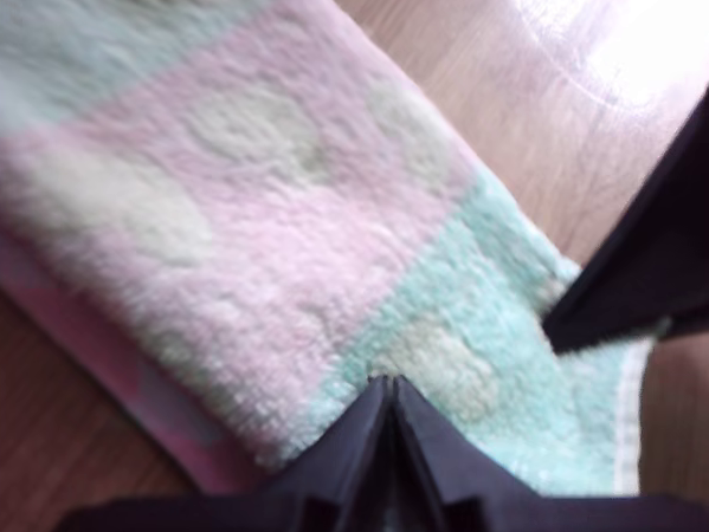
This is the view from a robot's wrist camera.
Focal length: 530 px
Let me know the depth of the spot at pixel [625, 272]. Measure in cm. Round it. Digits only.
16
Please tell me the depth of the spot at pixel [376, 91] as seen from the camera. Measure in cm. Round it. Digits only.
17
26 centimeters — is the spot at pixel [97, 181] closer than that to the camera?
yes
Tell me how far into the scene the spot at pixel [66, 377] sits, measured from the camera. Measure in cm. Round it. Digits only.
11
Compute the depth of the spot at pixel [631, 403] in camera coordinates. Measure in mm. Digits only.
157
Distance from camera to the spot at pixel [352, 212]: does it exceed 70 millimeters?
yes
